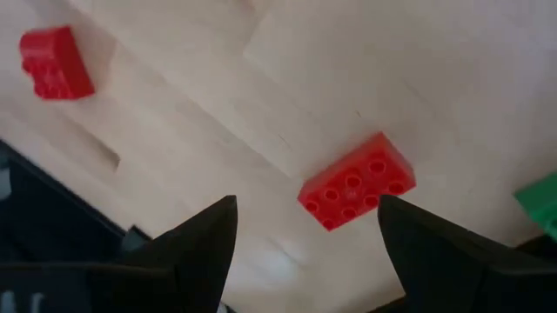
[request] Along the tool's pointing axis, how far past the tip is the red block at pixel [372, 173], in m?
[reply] 0.040
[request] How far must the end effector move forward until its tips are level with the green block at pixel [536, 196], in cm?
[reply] 3.0
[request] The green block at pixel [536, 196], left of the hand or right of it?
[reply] right
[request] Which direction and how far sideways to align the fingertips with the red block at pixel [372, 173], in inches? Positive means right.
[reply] +1.5
